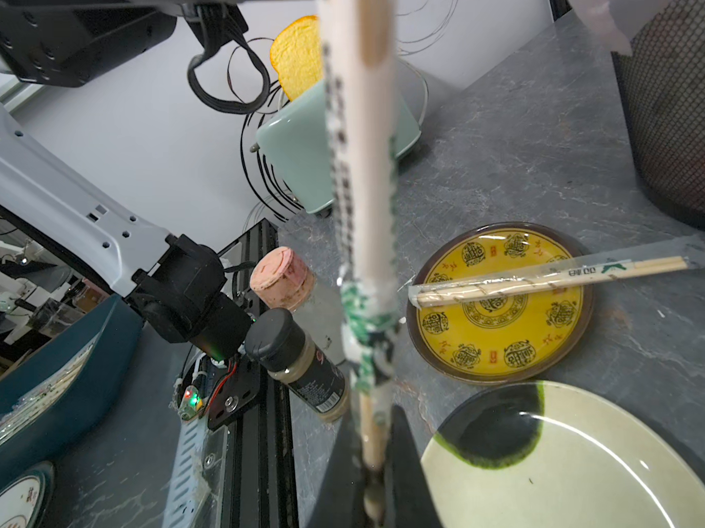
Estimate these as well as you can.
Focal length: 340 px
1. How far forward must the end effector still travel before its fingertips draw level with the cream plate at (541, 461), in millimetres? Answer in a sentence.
Looking down the gripper's axis, the fingertips are behind the cream plate at (541, 461) by 62 mm.
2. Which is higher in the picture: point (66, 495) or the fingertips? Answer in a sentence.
The fingertips are higher in the picture.
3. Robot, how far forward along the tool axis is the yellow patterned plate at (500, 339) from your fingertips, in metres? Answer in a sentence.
Along where the gripper points, the separation between its tips and the yellow patterned plate at (500, 339) is 0.142 m.
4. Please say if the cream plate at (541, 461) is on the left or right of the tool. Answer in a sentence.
In the photo, the cream plate at (541, 461) is found to the right of the gripper.
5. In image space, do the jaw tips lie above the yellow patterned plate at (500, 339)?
No.
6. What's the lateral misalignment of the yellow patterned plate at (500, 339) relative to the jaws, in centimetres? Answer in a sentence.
The lateral move that lines the hand up with the yellow patterned plate at (500, 339) is 9.8 cm to the right.
